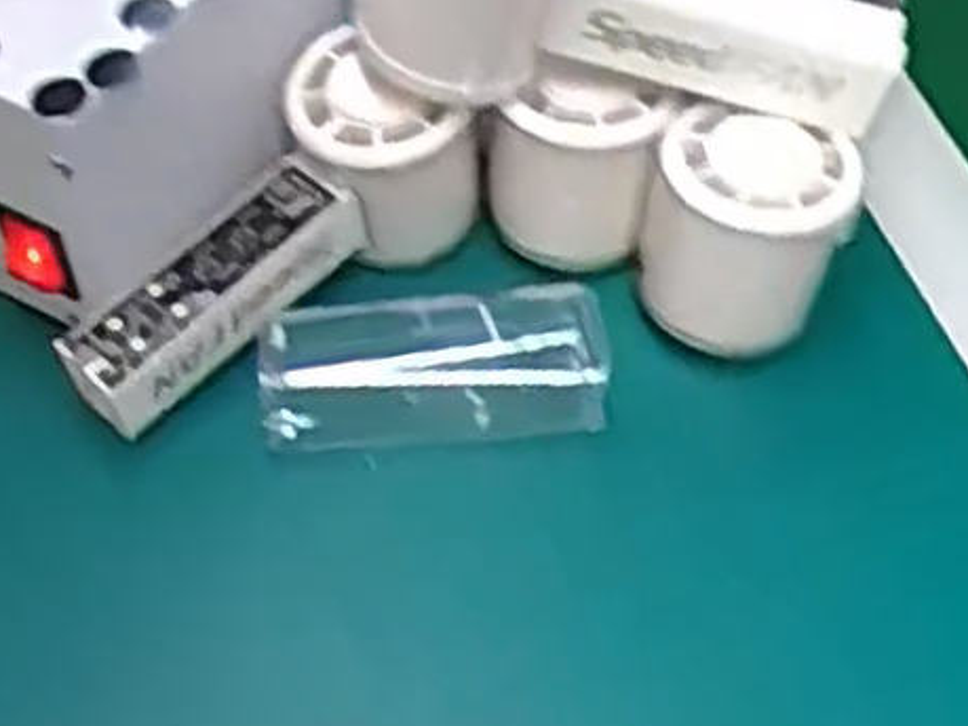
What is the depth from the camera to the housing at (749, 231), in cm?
45.7
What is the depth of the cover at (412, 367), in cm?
45.9
